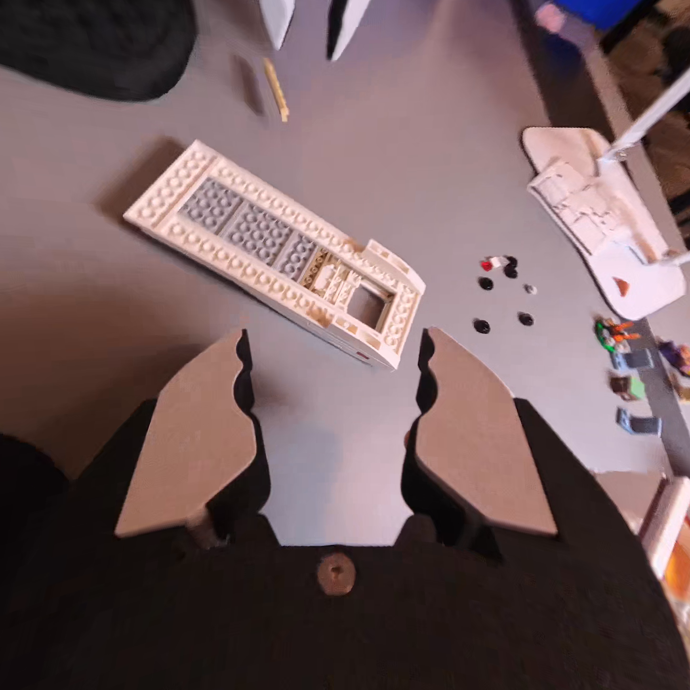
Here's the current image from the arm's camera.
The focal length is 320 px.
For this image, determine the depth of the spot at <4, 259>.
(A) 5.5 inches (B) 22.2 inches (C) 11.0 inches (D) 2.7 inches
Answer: A
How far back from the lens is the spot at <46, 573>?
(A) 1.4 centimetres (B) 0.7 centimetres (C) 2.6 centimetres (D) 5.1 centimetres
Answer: D
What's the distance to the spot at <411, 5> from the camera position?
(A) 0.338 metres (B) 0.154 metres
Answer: A
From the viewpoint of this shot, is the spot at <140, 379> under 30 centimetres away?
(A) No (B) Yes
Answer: B
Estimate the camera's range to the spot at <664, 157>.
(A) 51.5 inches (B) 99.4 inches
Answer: B
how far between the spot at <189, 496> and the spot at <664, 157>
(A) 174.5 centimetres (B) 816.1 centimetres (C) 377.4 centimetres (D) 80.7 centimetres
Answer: C
